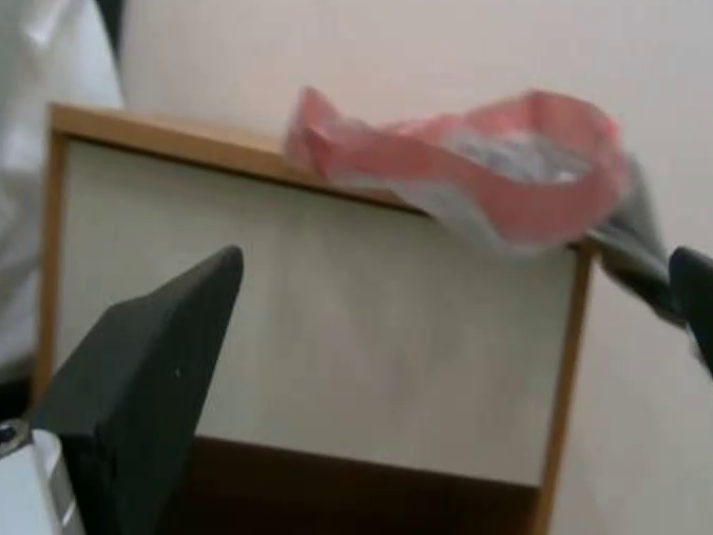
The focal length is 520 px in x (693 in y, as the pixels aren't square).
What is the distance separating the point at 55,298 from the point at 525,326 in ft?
1.099

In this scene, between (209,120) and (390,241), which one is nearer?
(390,241)

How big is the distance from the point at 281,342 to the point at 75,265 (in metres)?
0.145

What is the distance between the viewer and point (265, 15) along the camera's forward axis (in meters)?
0.681

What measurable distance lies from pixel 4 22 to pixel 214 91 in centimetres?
27.7

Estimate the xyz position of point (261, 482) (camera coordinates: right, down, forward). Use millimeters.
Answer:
(-130, 224, 744)

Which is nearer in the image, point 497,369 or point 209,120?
point 497,369

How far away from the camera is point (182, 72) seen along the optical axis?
2.275ft

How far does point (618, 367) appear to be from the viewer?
0.743 meters

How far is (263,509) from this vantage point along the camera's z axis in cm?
73.3

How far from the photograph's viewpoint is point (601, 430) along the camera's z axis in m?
0.758

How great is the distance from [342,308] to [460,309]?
3.40 inches

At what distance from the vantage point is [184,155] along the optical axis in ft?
1.153

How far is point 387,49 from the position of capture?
0.684 m

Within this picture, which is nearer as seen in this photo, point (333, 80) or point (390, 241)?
point (390, 241)

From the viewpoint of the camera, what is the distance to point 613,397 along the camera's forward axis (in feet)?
2.460

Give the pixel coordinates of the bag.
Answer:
(492, 160)

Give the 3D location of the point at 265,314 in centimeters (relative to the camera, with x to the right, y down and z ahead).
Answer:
(-6.4, 2.5, 38.1)
